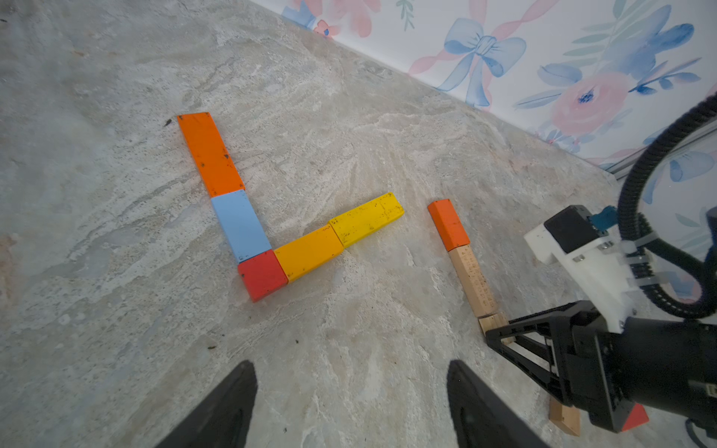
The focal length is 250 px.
Operator: How far away does the surface at 86,328 sit from the point where this was shot? Answer in a sentence.
Robot: Measured from the camera, the surface at 86,328 is 16.5 cm away.
Operator: Between the surface at 413,288 and the surface at 156,184, which is nearer the lens? Answer in a sentence.
Robot: Between the surface at 156,184 and the surface at 413,288, the one that comes first in depth is the surface at 156,184.
Operator: Which object has the greater depth, the surface at 175,336 or the surface at 422,315? Answer in a sentence.
Robot: Of the surface at 175,336 and the surface at 422,315, the more distant from the viewpoint is the surface at 422,315.
Operator: So how far away from us is the surface at 421,290 in this picture? Answer in a sentence.
Robot: Seen from the camera, the surface at 421,290 lies at a depth of 27.2 cm.
Operator: Tell me how far into the scene the surface at 372,277 sits, measured from the camera. Answer in a sentence.
Robot: The range from the camera to the surface at 372,277 is 25.7 cm.
Operator: how far away is the surface at 175,336 from the surface at 422,315
Answer in a sentence.
Robot: The surface at 175,336 lies at a distance from the surface at 422,315 of about 21.5 cm.
